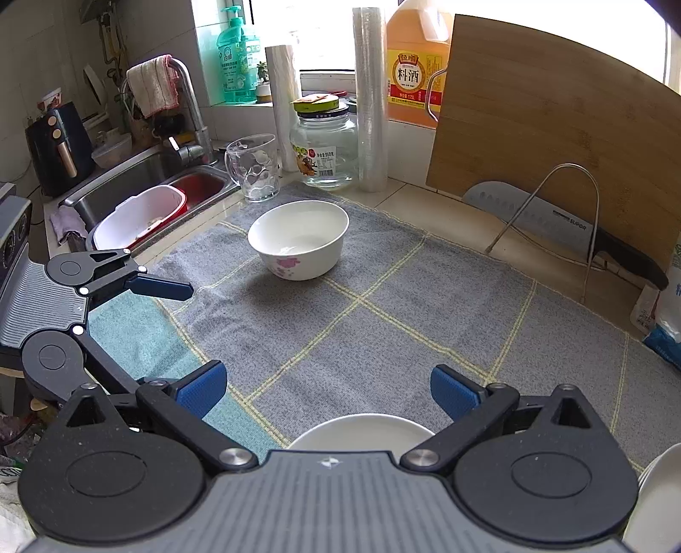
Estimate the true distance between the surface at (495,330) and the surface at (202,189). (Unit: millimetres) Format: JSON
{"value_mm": 593}
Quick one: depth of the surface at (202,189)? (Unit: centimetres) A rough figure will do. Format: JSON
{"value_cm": 60}
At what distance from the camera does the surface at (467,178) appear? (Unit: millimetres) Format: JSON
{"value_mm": 351}
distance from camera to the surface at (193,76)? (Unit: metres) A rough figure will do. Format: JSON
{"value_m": 0.68}
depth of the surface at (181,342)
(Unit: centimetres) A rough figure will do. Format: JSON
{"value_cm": 30}
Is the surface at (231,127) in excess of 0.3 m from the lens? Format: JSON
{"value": true}
